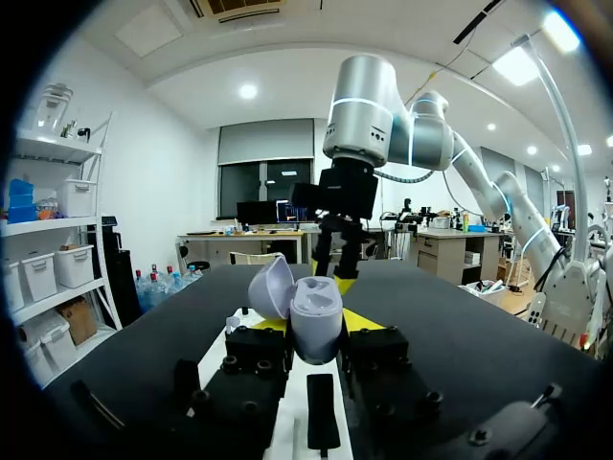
Query: Tell me the distance between the point at (x=279, y=89) and the point at (x=183, y=174). (in meters)
Result: 1.71
Query: Tell me the distance between the point at (x=224, y=383) and the point at (x=465, y=124). (in meters)
Result: 3.70
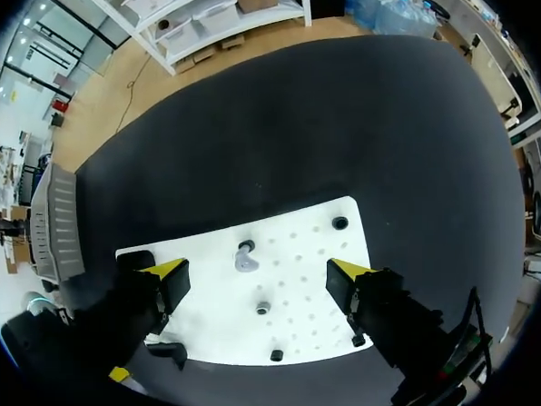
Query: Tell me the distance between the point at (x=151, y=199) and the point at (x=319, y=167). (in meters)
Result: 0.19
Query: Tell me the distance between the point at (x=240, y=321) and the point at (x=116, y=158). (in meters)
Result: 0.28
